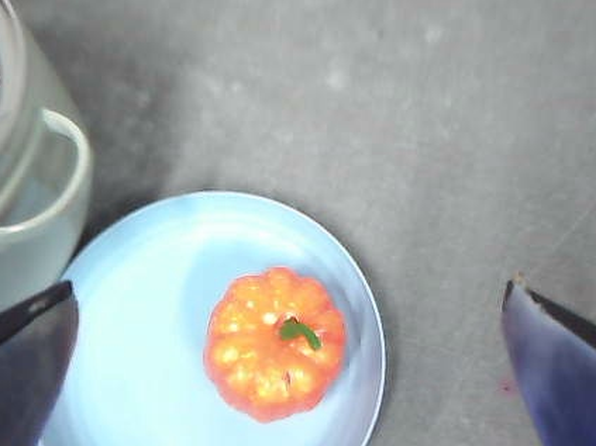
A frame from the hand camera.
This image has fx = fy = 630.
0.1 m wide hole, the pumpkin pass or not
Answer:
Yes.
Compute the depth of the pumpkin in camera coordinates. Report lengths in m. Number only.
Answer:
0.334
